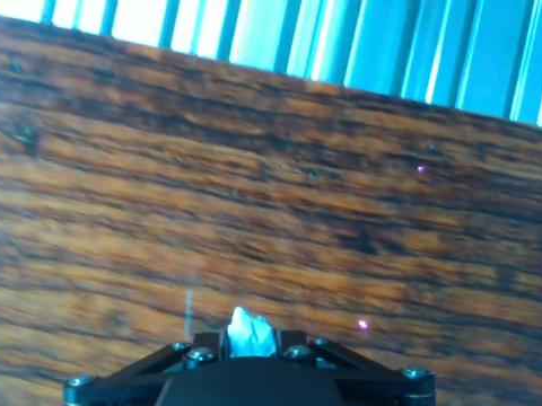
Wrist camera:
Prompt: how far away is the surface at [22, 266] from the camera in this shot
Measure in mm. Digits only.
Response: 338

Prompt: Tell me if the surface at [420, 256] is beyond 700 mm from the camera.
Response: no

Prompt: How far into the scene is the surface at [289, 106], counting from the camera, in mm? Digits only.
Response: 346

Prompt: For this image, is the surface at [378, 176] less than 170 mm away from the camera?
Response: no

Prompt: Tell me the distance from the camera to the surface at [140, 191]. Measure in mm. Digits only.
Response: 341

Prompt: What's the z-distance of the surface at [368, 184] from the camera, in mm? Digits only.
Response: 349

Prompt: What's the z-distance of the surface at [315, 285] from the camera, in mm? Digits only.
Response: 348

